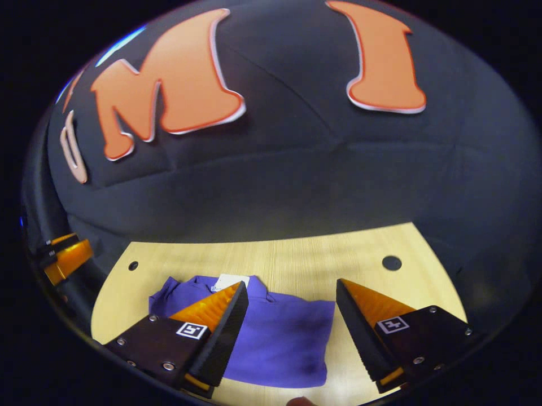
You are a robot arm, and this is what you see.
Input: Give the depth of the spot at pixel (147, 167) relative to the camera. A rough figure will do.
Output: Along the camera's viewing axis, the spot at pixel (147, 167) is 33 centimetres out.
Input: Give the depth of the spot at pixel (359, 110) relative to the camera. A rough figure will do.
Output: Along the camera's viewing axis, the spot at pixel (359, 110) is 23 centimetres out.
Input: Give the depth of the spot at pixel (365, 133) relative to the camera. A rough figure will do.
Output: Along the camera's viewing axis, the spot at pixel (365, 133) is 26 centimetres out.
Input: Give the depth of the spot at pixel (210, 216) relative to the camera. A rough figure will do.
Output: Along the camera's viewing axis, the spot at pixel (210, 216) is 44 centimetres out.
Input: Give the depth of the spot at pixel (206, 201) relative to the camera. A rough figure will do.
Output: Along the camera's viewing axis, the spot at pixel (206, 201) is 40 centimetres out.
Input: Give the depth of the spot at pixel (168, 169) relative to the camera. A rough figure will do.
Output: Along the camera's viewing axis, the spot at pixel (168, 169) is 33 centimetres out.
